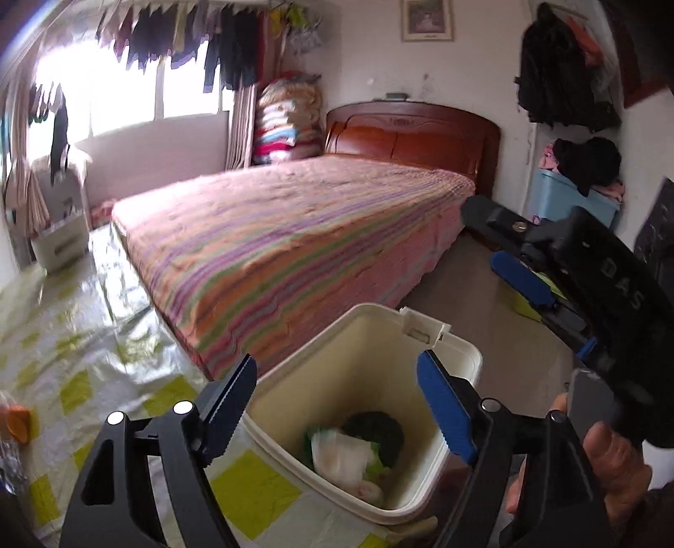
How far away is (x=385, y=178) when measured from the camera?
1.30m

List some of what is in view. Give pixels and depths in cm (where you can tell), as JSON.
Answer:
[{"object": "cream plastic bin", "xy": [459, 358], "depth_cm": 26.4}, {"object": "blue box", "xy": [560, 198]}, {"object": "striped cover", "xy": [295, 236], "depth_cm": 50.5}, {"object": "crumpled white wrapper", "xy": [341, 455], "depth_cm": 25.5}, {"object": "white storage box", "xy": [59, 245]}]

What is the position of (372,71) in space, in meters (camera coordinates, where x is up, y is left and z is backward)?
(2.064, -0.345, -1.837)

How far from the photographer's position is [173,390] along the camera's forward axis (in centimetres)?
20.1

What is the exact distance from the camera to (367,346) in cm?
33.6

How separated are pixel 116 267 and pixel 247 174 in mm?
1110

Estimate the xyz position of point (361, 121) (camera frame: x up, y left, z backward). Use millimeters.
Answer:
(1591, -240, -2121)

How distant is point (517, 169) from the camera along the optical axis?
4.967 ft

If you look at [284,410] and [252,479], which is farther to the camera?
[284,410]

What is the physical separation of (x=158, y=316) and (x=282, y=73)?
2948 mm

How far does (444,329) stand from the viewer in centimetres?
27.8

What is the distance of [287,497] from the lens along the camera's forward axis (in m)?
0.13

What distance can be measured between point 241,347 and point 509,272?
1.200ft

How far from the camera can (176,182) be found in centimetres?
223.5

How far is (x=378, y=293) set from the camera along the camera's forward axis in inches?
29.68

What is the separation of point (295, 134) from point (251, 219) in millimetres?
2163

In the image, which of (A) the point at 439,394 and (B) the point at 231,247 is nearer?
(A) the point at 439,394

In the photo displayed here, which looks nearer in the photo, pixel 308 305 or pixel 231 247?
pixel 231 247
